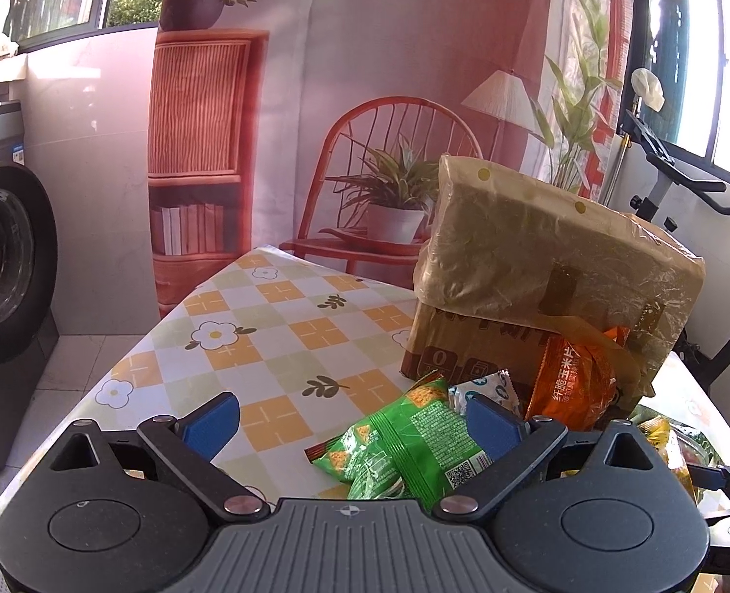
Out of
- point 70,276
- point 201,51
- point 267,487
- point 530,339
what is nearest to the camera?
point 267,487

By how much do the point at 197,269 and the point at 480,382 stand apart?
0.60 m

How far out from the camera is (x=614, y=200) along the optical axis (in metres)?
1.37

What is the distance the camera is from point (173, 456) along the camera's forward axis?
7.2 cm

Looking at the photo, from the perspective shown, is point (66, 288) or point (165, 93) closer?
point (165, 93)

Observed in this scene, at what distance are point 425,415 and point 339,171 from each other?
594 millimetres

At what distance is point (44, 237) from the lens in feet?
2.27

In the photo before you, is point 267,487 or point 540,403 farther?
point 540,403

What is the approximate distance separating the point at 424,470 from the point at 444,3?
2.697ft

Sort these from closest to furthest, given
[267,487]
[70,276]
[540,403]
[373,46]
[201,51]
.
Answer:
[267,487], [540,403], [201,51], [373,46], [70,276]

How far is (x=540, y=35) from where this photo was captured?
2.155 feet

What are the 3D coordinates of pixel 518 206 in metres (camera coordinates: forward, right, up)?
(0.279, 0.127, 0.075)

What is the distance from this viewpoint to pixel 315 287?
21.16 inches

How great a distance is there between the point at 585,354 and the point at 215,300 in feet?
1.42

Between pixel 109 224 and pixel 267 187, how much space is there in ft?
1.94

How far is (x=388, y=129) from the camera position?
2.275 ft

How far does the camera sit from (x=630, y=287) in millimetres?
276

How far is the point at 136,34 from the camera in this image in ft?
2.11

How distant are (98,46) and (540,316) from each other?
116.6 cm

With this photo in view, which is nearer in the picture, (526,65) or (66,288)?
(526,65)

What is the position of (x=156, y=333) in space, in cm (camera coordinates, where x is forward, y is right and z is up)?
(37.8, -24.4, -4.2)

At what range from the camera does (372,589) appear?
1.56 inches

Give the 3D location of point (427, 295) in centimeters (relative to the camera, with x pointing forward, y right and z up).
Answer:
(33.5, 5.7, 0.2)
